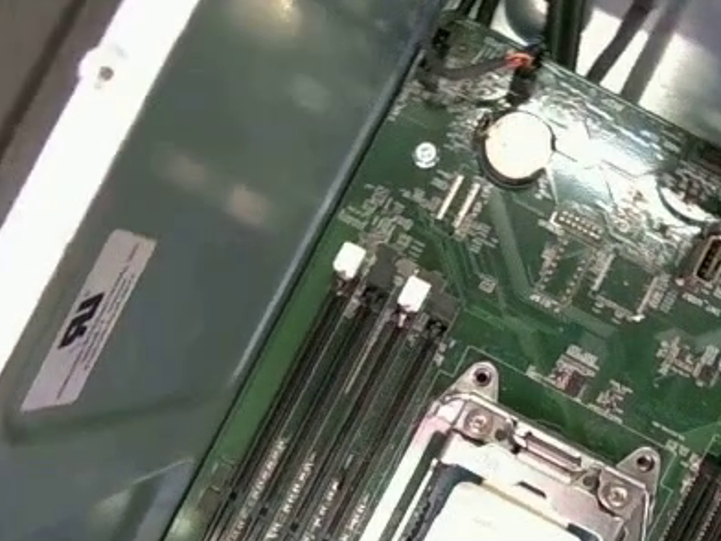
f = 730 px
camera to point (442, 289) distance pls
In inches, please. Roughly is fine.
Close to 9 inches.
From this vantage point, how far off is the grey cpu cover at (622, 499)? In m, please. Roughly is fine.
The depth is 0.20 metres.
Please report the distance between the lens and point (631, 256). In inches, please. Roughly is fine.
Approximately 9 inches.
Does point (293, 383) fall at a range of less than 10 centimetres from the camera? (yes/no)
no
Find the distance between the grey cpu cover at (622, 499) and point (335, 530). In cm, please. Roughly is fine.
9 centimetres
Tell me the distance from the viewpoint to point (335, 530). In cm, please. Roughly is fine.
I'd say 21 centimetres.
